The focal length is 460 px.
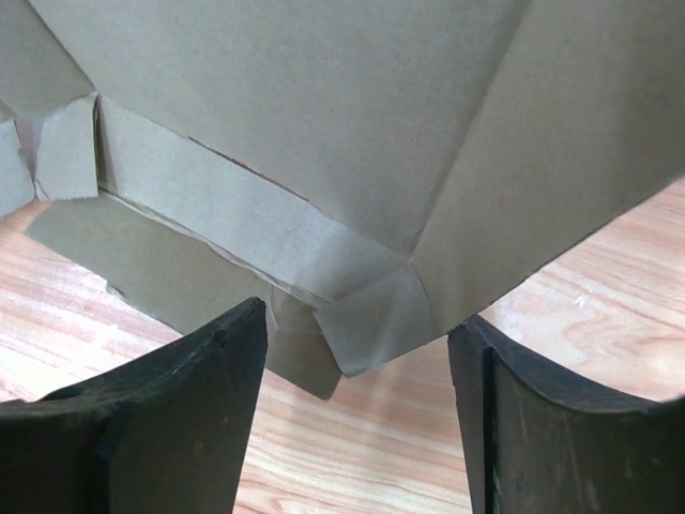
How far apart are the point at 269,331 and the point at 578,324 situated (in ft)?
0.377

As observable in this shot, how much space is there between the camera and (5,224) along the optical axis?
19.0 cm

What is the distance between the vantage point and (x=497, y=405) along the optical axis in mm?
87

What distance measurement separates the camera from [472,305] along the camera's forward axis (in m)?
0.119

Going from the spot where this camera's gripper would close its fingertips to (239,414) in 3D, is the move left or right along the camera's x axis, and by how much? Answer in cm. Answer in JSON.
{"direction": "left", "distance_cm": 3.2}

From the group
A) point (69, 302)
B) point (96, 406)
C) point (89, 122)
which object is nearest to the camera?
point (96, 406)

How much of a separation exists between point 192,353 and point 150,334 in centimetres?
9.7

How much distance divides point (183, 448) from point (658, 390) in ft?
0.545

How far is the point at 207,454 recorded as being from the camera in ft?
0.335

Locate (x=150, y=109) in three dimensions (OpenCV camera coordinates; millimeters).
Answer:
(-65, -50, 161)

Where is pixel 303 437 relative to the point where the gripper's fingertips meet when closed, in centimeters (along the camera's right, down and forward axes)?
(-2.0, 5.4, 3.2)

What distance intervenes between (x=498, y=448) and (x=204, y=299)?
0.122 meters

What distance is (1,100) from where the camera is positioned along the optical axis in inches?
6.12

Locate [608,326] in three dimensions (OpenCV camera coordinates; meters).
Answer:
(0.099, 0.026, 0.163)

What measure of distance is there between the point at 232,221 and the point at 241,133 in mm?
37

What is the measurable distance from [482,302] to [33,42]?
0.513 feet

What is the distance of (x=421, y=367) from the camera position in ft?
0.569

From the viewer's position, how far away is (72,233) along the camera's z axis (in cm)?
18.3

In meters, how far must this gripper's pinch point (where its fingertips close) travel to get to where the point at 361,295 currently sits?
0.014

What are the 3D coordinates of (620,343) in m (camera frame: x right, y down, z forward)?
(0.104, 0.032, 0.163)

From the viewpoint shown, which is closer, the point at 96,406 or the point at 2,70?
the point at 96,406

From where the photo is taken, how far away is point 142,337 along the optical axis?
0.186 meters

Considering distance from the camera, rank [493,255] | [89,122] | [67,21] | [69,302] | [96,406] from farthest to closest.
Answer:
1. [69,302]
2. [89,122]
3. [67,21]
4. [493,255]
5. [96,406]

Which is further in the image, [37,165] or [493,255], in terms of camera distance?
[37,165]

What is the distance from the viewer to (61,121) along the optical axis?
0.553ft

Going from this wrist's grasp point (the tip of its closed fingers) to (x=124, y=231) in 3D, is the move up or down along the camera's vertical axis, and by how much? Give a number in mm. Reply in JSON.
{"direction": "up", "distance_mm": 27}
